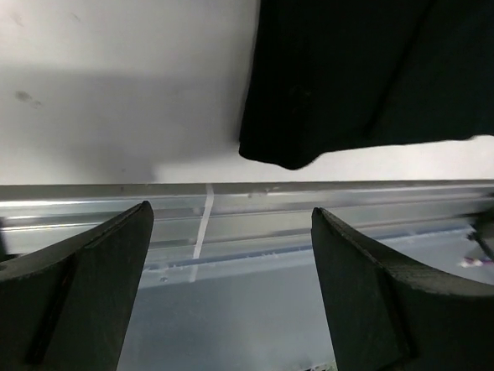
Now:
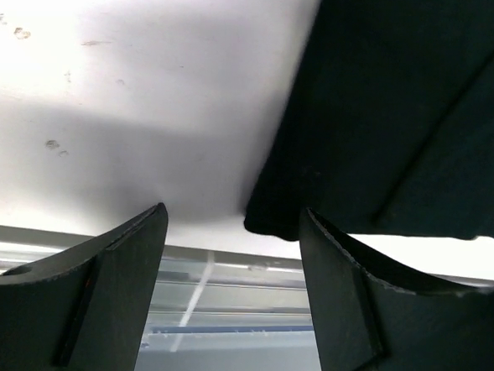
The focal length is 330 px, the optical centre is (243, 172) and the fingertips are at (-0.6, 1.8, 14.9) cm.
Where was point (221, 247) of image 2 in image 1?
[218, 177]
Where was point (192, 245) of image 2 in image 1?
[190, 179]
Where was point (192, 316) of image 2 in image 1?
[203, 247]
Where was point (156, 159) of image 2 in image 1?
[135, 99]
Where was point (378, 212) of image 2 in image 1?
[371, 122]
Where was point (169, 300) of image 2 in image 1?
[178, 235]
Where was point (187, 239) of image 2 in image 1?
[184, 173]
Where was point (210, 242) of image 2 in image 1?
[208, 173]
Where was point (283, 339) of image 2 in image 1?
[294, 259]
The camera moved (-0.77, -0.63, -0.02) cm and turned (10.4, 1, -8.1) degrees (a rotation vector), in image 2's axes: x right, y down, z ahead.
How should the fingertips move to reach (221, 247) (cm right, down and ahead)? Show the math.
Same point in image 1: (218, 177)
Lens distortion: small
Without the rotation = (218, 177) rotated by (-10.4, -1, 8.1) degrees = (207, 233)
Parallax in x = 207 - 221 = -14 px
Pixels from centre = 207 - 243 = -36 px
Depth = (focal length · move right - pixels from centre · move ahead) / parallax = (330 · (-0.77) - (-36) · (-0.02)) / (-14) = (-254.1 - 0.72) / (-14) = -254.82 / (-14) = 18.2 cm
Right of the camera = (x - centre x) · depth / focal length = (221 - 243) · 18.2 / 330 = -1.2 cm
Down from the camera = (y - centre y) · depth / focal length = (247 - 172) · 18.2 / 330 = 4.1 cm
From the fingertips = (right, down, depth) - fingertips = (-1.2, 4.1, 18.2) - (-0.6, 1.8, 14.9) = (-0.6, 2.3, 3.3) cm
Between the fingers? no
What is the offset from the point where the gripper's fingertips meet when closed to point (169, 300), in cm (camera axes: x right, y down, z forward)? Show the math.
Same point in image 1: (178, 235)
Lens distortion: small, but the point shifts too little to triangulate reliably
Depth ≈ 19.2 cm
Right of the camera = (x - centre x) · depth / focal length = (169 - 243) · 19.2 / 330 = -4.3 cm
Down from the camera = (y - centre y) · depth / focal length = (300 - 172) · 19.2 / 330 = 7.4 cm
From the fingertips = (right, down, depth) - fingertips = (-4.3, 7.4, 19.2) - (-0.6, 1.8, 14.9) = (-3.7, 5.6, 4.3) cm
Between the fingers? no
